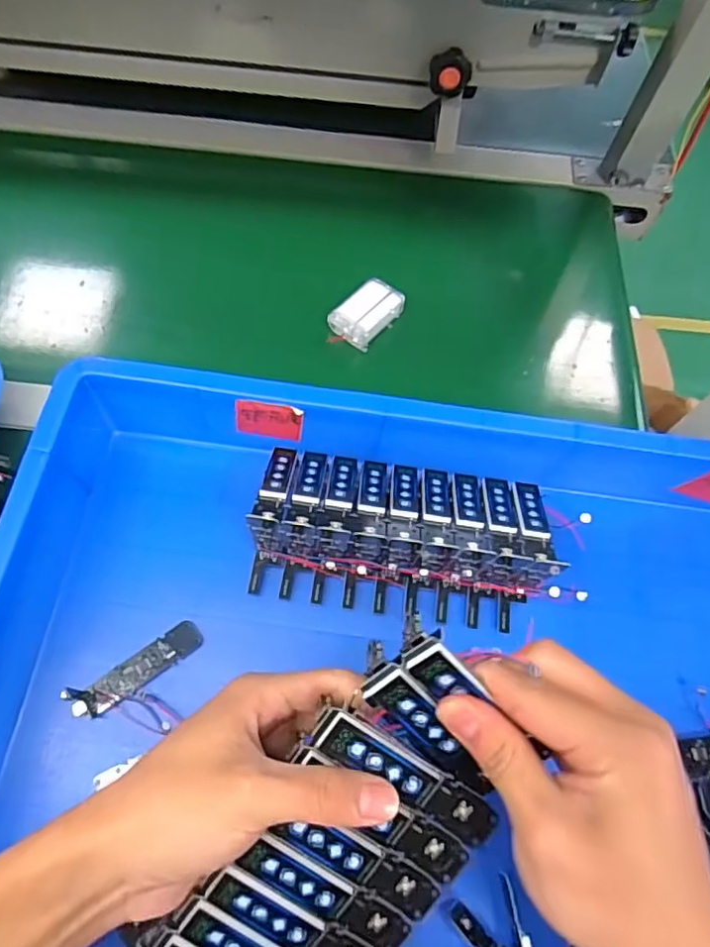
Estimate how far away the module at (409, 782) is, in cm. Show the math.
Edge pixels: (318, 724), (493, 830)
Real size ≈ 8.4 cm
Size in the image = sqrt((493 - 318)^2 + (830 - 724)^2) = 205 px
Focal length ≈ 600 px
Distance = focal length * real size / size in the image = 600 * 8.4 / 205 = 24.6 cm
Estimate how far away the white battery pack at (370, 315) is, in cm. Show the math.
Edge pixels: (388, 284), (333, 340)
Real size ≈ 6.6 cm
Size in the image = sqrt((388 - 333)^2 + (340 - 284)^2) = 78 px
Distance = focal length * real size / size in the image = 600 * 6.6 / 78 = 50.8 cm
